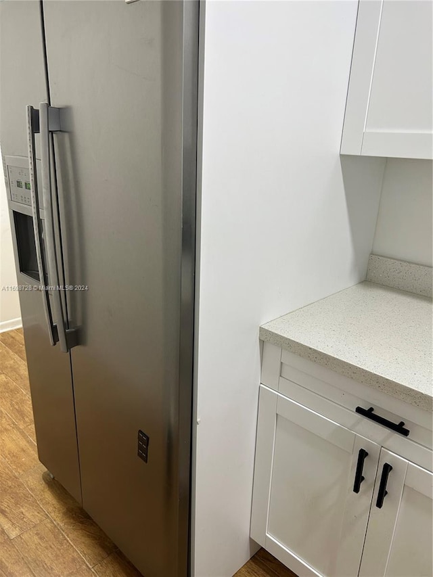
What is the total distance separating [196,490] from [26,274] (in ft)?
3.03

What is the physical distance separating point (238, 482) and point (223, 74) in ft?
3.84

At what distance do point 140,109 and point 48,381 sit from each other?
3.66 feet

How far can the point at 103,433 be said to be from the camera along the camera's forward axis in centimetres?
140

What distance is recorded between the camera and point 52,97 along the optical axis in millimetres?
1191

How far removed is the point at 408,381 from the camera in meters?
1.01

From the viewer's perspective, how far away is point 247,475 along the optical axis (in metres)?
1.42

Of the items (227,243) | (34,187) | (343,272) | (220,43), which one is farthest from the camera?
(343,272)

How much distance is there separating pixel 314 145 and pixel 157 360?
2.40ft

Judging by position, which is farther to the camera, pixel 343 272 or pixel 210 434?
pixel 343 272

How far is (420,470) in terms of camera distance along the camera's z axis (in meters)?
1.03

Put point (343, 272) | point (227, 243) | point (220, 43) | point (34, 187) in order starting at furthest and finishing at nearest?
1. point (343, 272)
2. point (34, 187)
3. point (227, 243)
4. point (220, 43)

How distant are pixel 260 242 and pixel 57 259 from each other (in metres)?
0.62

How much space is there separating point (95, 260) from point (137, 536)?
0.89m

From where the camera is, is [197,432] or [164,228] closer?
[164,228]

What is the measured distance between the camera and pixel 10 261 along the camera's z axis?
123 inches

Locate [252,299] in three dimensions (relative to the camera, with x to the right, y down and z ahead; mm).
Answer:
(99, 32, 1197)

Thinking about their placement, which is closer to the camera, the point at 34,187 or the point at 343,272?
the point at 34,187

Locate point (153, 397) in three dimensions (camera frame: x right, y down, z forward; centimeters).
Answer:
(-17, 29, 116)

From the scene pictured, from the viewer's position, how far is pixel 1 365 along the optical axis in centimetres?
280

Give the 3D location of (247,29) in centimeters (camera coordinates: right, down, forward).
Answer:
(7, -55, 93)

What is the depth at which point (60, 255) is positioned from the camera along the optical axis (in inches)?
52.2

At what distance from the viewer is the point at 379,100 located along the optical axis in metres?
1.24
